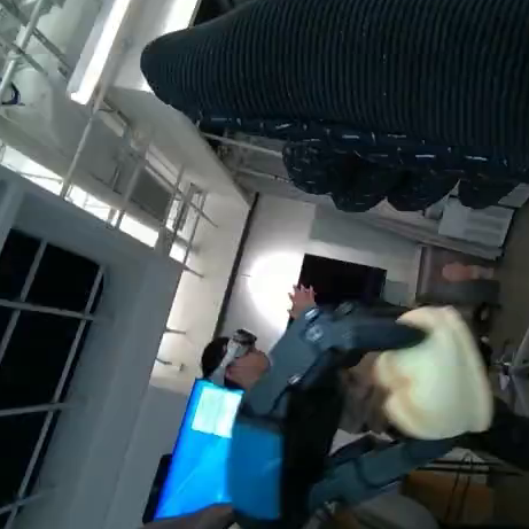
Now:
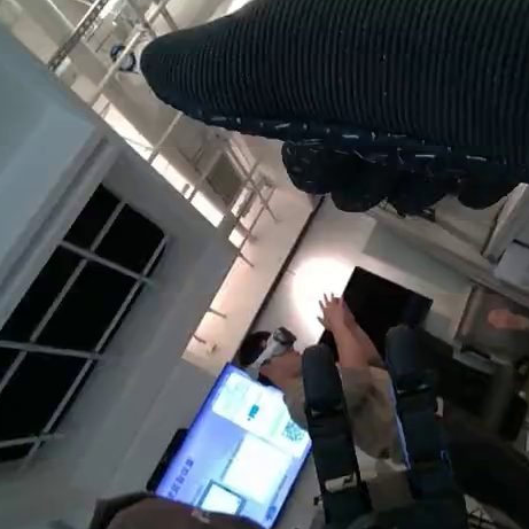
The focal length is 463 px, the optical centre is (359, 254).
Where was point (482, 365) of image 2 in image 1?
hidden
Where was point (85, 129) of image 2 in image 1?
out of view
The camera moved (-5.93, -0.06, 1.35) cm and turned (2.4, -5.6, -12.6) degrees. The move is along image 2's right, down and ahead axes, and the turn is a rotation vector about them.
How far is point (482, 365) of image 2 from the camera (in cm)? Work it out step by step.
In image 1: hidden, so can't triangulate
Estimated depth ≈ 272.4 cm
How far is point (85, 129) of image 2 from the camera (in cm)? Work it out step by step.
In image 1: out of view, so can't triangulate
Estimated depth ≈ 189.2 cm
